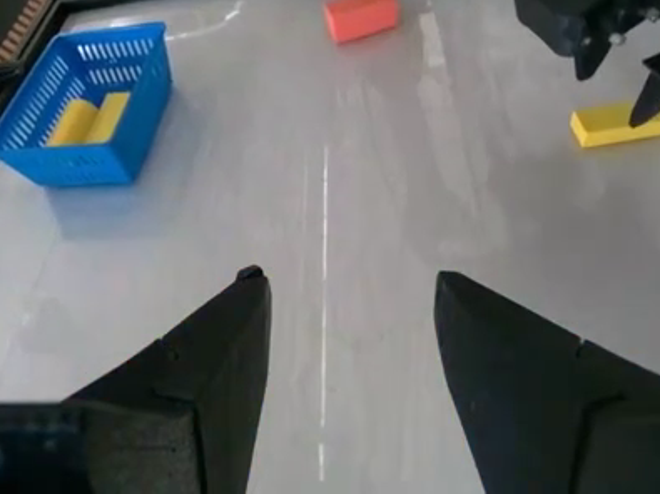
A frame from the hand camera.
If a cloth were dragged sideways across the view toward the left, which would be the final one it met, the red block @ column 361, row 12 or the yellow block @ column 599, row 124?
the red block
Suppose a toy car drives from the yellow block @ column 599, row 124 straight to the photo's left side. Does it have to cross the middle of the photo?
yes
